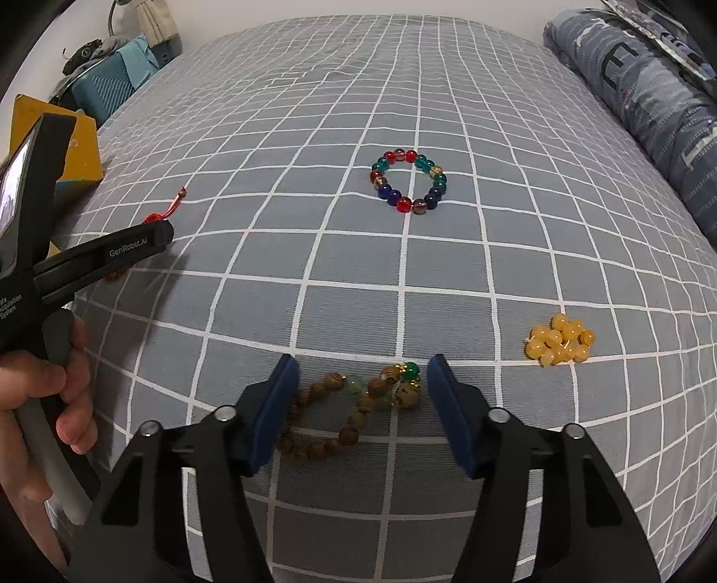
1. Tell me how far into the scene the point at (449, 70) sits, measured from the camera. Report lengths in mm. Digits only.
375
2. How far back from the lens is the point at (464, 433)? Report lengths in mm. Digits only.
71
3. Which lies at a shorter distance from the camera: the point at (546, 387) or the point at (228, 483)?
point at (228, 483)
4. At what distance from the camera does the point at (299, 267) appear? Report lengths in mm. Digits only.
149
5. Which of the point at (565, 128) and the point at (220, 263) is at the front, depth-wise?
point at (220, 263)
6. Measure the straight-line distance from the point at (565, 128) to the point at (449, 70). Report lengths in mm. Digits only.
239
